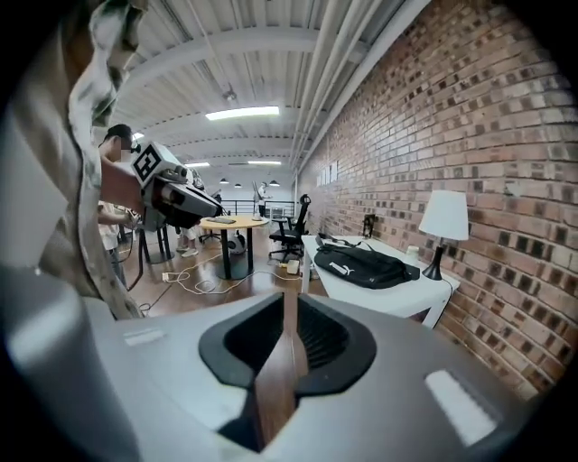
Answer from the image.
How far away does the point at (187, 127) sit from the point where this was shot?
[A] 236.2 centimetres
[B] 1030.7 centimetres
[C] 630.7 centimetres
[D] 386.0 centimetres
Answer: A
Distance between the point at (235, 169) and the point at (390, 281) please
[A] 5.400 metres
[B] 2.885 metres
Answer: A
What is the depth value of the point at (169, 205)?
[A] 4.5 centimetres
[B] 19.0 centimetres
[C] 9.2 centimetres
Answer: B
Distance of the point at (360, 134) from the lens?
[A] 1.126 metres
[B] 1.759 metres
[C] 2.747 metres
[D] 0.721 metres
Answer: A
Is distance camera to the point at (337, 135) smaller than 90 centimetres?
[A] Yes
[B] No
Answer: B
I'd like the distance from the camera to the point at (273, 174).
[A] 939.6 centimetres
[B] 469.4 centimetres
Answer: B
